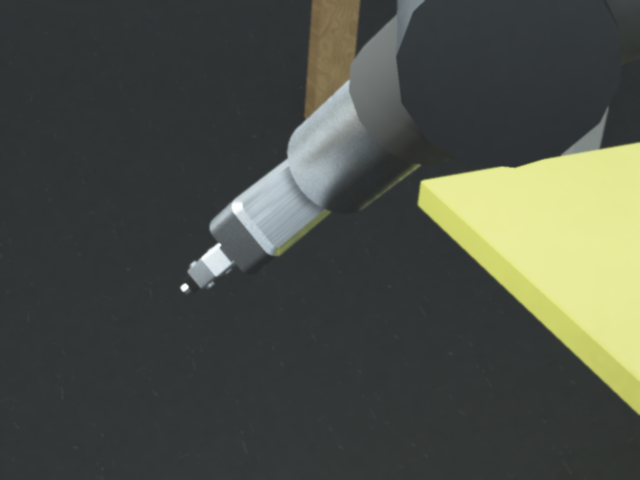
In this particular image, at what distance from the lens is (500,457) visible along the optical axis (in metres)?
1.686

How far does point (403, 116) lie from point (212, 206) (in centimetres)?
175.8

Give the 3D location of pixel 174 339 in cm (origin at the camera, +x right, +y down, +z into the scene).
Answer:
(-23.6, 16.1, 187.6)

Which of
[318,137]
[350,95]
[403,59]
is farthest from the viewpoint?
[318,137]

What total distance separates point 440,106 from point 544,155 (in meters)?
0.048

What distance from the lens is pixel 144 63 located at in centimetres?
282.8

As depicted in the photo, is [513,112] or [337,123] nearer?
[513,112]

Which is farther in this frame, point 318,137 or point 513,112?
point 318,137

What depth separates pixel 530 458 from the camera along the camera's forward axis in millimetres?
1689

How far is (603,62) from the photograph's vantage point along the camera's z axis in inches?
17.80

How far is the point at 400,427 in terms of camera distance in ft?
5.669

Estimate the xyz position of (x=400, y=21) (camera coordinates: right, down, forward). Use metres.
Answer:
(0.033, -0.090, 0.478)

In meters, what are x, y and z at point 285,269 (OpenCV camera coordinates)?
(-0.062, 0.053, 2.078)

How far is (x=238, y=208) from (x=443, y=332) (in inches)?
55.34

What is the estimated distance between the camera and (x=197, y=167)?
93.96 inches

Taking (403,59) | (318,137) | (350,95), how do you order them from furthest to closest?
(318,137), (350,95), (403,59)

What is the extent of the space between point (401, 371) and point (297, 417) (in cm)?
20.7

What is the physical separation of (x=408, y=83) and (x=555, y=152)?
6.8 cm

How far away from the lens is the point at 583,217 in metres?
1.080

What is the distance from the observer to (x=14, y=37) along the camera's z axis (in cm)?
291.1

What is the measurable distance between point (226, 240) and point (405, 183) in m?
1.820

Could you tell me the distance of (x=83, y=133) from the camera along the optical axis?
2483 mm
